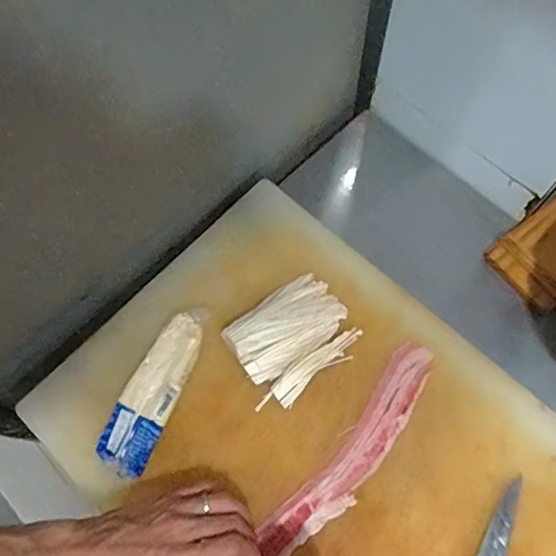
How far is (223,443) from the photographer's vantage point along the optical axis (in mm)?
564

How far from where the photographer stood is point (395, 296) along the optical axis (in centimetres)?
62.6

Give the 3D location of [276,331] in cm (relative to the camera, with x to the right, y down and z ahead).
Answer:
(-0.1, 5.7, 57.8)

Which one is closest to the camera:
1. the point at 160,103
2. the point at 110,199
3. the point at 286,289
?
the point at 160,103

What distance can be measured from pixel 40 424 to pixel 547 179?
62.7 centimetres

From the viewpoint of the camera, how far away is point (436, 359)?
0.595 meters

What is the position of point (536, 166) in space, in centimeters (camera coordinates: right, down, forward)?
(30.0, -13.0, 62.8)

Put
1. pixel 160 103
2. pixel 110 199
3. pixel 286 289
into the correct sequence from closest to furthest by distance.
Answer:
pixel 160 103 → pixel 110 199 → pixel 286 289

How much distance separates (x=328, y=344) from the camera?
59.5 cm

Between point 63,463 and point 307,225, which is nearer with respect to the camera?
point 63,463

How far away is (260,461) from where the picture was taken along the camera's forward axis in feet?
1.841

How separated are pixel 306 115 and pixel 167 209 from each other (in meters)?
0.222

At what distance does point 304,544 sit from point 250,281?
0.945 ft

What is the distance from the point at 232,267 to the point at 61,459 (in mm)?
278

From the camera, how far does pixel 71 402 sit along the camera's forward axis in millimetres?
593

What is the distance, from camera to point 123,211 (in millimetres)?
561

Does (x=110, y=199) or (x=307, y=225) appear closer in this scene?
(x=110, y=199)

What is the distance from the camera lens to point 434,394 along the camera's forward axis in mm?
580

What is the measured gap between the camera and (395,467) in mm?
556

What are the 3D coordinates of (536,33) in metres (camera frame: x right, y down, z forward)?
(0.263, -0.249, 0.551)

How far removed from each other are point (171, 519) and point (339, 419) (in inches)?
7.74

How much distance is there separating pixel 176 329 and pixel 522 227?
435 millimetres

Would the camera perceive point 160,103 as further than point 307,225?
No
